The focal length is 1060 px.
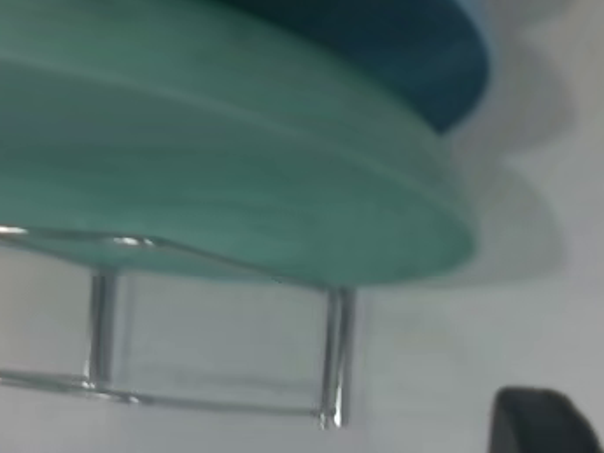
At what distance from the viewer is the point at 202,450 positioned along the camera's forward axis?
0.343m

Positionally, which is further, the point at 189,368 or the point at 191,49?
the point at 189,368

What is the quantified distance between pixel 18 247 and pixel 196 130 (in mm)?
213

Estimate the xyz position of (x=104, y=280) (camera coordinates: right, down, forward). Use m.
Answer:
(-0.068, 0.019, 0.365)

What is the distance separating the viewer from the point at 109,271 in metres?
0.365

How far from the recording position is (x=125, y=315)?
36.0 centimetres

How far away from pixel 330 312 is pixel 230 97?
0.564 ft

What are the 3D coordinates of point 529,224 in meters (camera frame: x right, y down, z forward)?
(0.067, -0.001, 0.321)

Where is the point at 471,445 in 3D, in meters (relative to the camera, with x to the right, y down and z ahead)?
(0.049, 0.063, 0.316)

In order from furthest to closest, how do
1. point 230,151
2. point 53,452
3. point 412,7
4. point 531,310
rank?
point 53,452 → point 531,310 → point 412,7 → point 230,151

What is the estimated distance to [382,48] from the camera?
9.88 inches

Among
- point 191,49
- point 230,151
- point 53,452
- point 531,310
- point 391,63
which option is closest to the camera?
point 191,49

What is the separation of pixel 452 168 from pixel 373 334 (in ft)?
0.394

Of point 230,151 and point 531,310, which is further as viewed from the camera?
point 531,310

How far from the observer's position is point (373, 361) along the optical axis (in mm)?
329

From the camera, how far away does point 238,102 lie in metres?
0.172

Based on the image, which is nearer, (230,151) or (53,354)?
(230,151)

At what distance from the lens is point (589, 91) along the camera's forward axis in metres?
0.322

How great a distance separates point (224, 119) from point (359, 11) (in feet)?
0.236

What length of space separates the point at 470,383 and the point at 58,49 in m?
0.196

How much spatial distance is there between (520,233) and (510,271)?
0.012m

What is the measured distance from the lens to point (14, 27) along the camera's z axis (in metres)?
0.158

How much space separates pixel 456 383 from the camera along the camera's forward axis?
0.320 m
